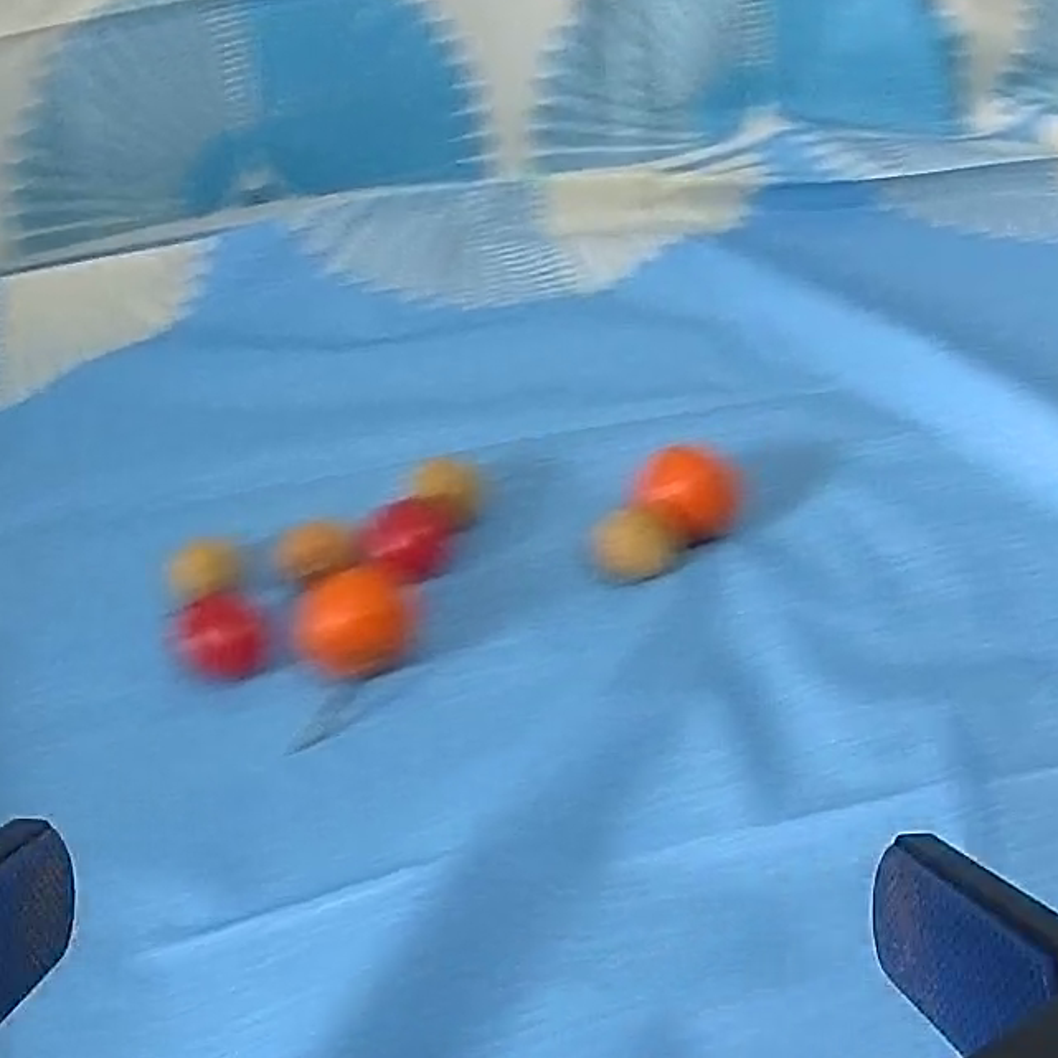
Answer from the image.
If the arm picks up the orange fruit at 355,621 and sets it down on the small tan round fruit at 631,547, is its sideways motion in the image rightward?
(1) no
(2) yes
(2)
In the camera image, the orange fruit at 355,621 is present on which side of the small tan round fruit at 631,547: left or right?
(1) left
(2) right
(1)
